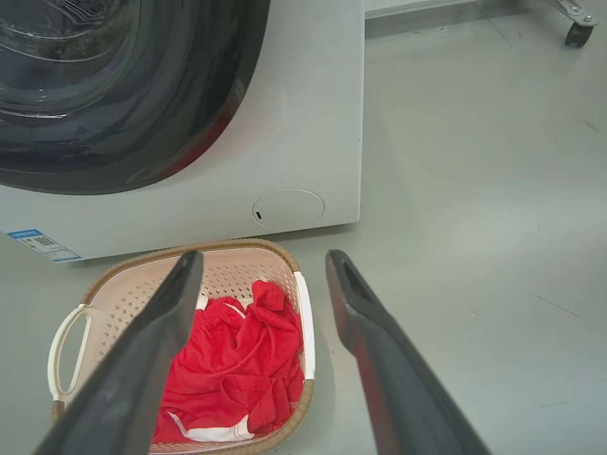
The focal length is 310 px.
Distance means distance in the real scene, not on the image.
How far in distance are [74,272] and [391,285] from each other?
63.3cm

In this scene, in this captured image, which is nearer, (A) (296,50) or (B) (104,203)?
(A) (296,50)

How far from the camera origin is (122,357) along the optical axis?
0.208 ft

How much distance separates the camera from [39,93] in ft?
1.023

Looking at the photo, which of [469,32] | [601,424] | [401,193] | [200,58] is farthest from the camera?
[469,32]

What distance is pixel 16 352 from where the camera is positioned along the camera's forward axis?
519 mm

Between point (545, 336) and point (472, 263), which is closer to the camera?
point (545, 336)

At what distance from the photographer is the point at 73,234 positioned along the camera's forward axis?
49.5cm

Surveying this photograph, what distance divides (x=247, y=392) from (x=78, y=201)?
14.20 inches

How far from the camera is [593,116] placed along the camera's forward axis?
628 millimetres

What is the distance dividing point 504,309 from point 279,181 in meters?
0.353

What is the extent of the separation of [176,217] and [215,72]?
25.4 cm

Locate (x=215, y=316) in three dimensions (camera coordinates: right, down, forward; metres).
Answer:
(-0.122, 0.123, 0.416)

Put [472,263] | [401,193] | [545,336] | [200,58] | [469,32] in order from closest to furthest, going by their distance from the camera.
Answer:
[200,58], [545,336], [472,263], [401,193], [469,32]

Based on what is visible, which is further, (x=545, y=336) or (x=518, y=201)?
(x=518, y=201)

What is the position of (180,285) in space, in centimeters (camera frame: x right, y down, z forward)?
(-3.7, 1.7, 9.1)

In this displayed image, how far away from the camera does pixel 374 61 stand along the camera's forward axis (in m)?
0.863

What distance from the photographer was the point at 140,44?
27.8 centimetres

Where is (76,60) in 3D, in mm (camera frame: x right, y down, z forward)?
(-227, -168, 302)

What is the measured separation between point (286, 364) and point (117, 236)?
0.353 meters

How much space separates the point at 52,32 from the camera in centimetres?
29.7

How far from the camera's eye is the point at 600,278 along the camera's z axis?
0.446 m

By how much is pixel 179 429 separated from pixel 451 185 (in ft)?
1.870
